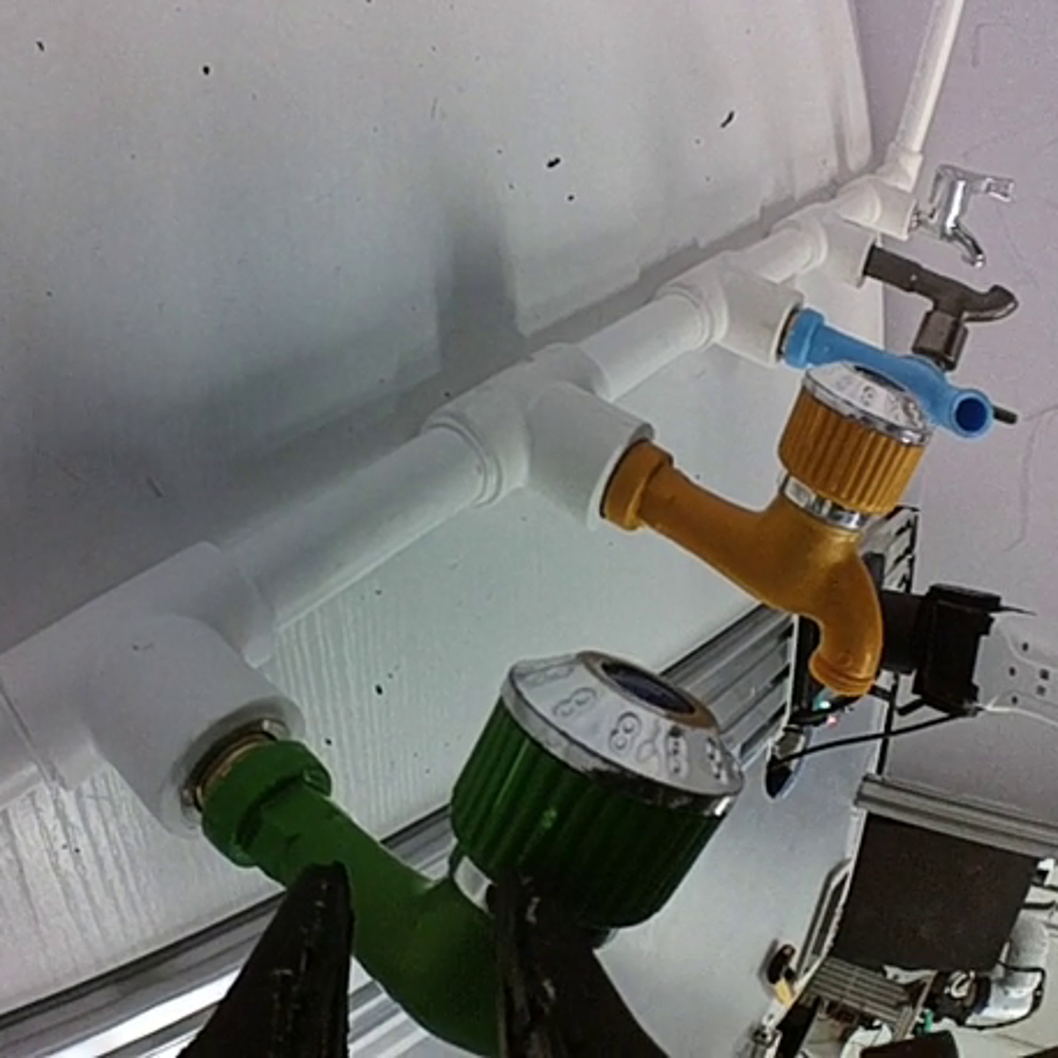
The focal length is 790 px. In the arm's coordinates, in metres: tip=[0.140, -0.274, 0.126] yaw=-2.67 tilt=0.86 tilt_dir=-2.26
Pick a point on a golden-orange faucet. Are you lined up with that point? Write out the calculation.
Golden-orange faucet: at (855, 434)
Where the gripper would land if lowered vertically: (184, 733)
Gap right in the picture ≈ 0.138 m
Gap up in the picture ≈ 0.052 m
Picture right, in the arm's axes = (cos(yaw), sin(yaw)) = (cos(-2.67), sin(-2.67)) = (-0.891, -0.454)
Picture up, in the arm's axes = (-sin(yaw), cos(yaw)) = (0.454, -0.891)
Move = gap right * picture right + gap up * picture up = 0.138 * (-0.891, -0.454) + 0.052 * (0.454, -0.891) = (-0.099, -0.109) m
Target = tip + move = (0.140, -0.274) + (-0.099, -0.109) = (0.041, -0.383) m
Length of the move = sqrt((-0.099)^2 + (-0.109)^2) = 0.147 m
Lined up (within 0.02 m)? 0.147 >= 0.02, so no
